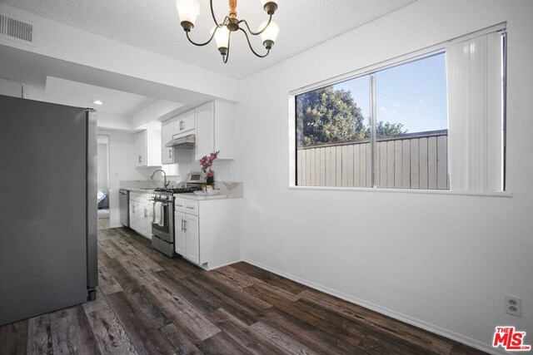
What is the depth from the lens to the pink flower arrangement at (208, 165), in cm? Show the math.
Edge pixels: (213, 151), (207, 177)
Real size across the view: about 36.9 cm
Size in the image = sqrt((213 - 207)^2 + (177 - 151)^2) = 27 px
Focal length: about 250 px
Depth = focal length * real size / size in the image = 250 * 36.9 / 27 = 341.7 cm
